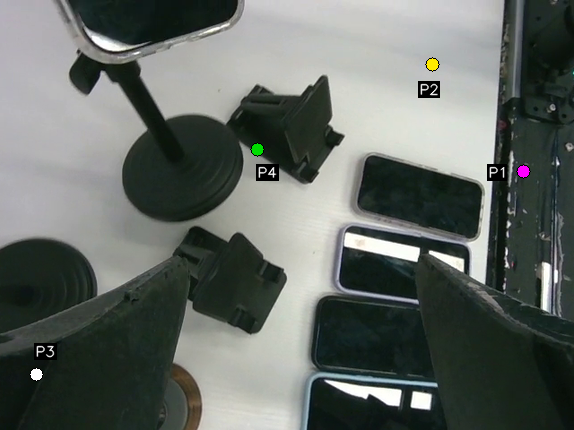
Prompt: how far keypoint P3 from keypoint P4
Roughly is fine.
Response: 376 millimeters

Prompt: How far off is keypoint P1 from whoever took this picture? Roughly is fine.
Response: 464 millimeters

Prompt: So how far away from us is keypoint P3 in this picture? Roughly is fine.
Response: 66 millimeters

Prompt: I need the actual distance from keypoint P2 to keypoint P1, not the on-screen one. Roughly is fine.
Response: 176 millimeters

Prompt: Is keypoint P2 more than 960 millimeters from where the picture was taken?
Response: No

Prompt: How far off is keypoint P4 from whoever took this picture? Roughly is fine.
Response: 429 millimeters

